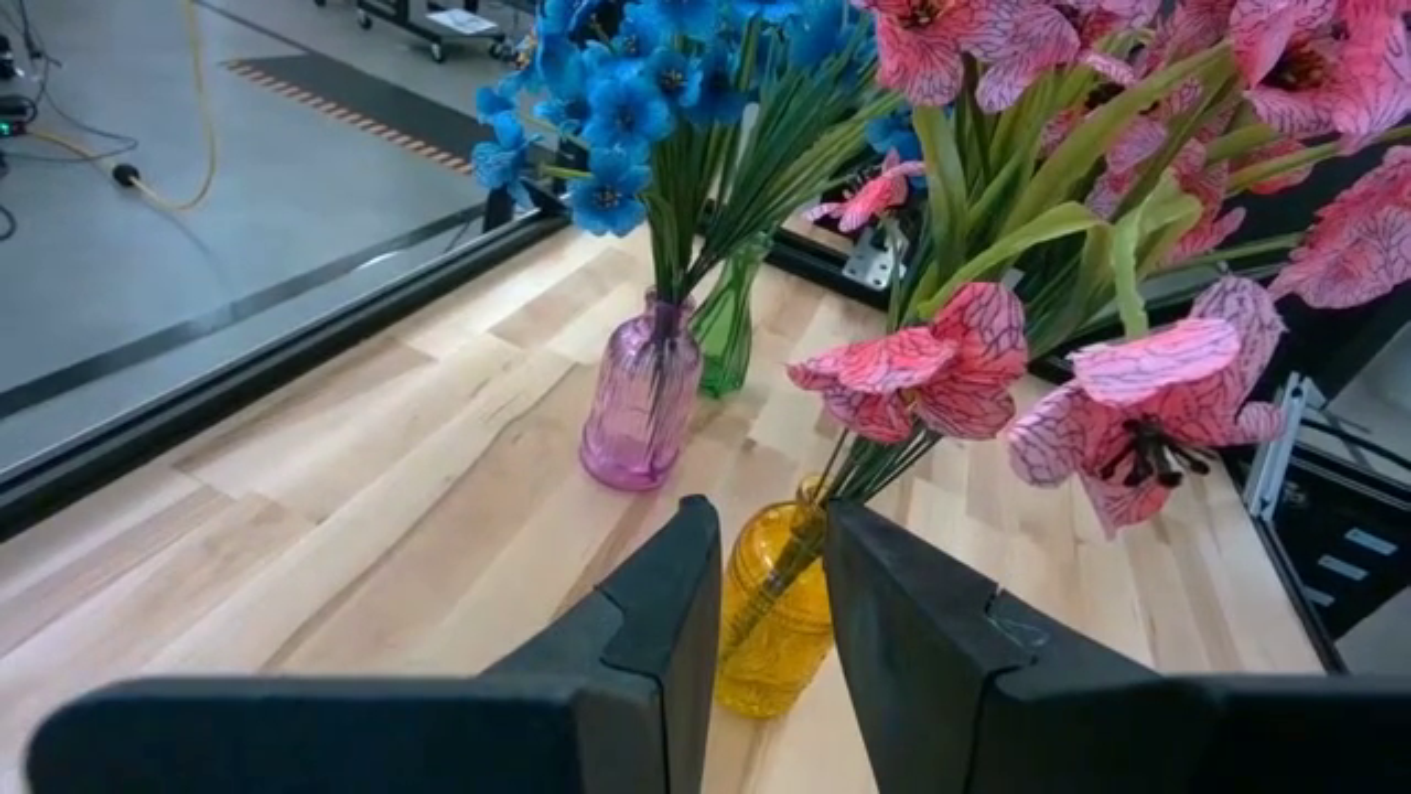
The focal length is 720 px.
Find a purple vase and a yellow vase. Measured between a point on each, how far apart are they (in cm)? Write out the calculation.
Purple vase: at (649, 376), depth ≈ 41.8 cm
Yellow vase: at (777, 625), depth ≈ 32.2 cm
Gap in the image plane ≈ 13.4 cm
Depth gap = 41.8 - 32.2 = 9.6 cm
Total distance = sqrt(gap in the image plane^2 + depth gap^2) = sqrt(13.4^2 + 9.6^2) = 16.5 cm
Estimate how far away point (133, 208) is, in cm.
201.5
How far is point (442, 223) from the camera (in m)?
2.417
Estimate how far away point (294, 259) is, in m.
2.040
